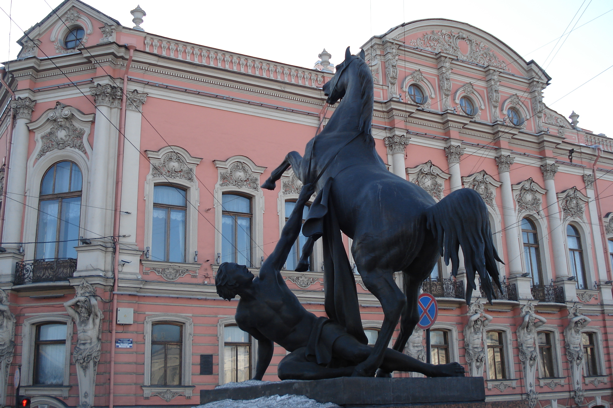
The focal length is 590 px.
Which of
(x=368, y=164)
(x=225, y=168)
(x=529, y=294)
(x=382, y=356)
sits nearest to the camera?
(x=382, y=356)

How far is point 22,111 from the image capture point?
47.6 ft

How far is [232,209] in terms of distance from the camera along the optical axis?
1553 cm

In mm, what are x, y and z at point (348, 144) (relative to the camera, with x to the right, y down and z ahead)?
(295, -419, 4125)

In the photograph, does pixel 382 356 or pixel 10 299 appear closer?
pixel 382 356

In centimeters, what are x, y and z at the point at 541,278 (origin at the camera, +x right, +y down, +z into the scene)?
(778, 245, 1945)

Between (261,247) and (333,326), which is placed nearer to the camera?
(333,326)

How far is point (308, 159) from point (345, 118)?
0.41 m

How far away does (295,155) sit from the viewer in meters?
4.52

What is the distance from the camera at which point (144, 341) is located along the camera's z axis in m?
13.1

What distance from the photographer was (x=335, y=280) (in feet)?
12.4

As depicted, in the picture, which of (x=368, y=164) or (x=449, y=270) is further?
(x=449, y=270)

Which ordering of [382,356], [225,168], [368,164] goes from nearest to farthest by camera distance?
[382,356] < [368,164] < [225,168]

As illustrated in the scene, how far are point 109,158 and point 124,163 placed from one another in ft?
1.15

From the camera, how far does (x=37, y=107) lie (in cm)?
1468

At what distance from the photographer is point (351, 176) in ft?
12.6

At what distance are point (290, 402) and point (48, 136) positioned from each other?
13226mm

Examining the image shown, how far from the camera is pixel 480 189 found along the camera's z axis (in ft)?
62.2

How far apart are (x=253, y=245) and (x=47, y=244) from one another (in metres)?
4.97

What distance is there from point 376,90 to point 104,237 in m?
9.38

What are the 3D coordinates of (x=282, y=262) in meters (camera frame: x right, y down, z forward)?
(-0.16, 0.39, 3.89)

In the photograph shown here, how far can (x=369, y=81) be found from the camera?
425cm

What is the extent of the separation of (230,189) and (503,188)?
30.6ft
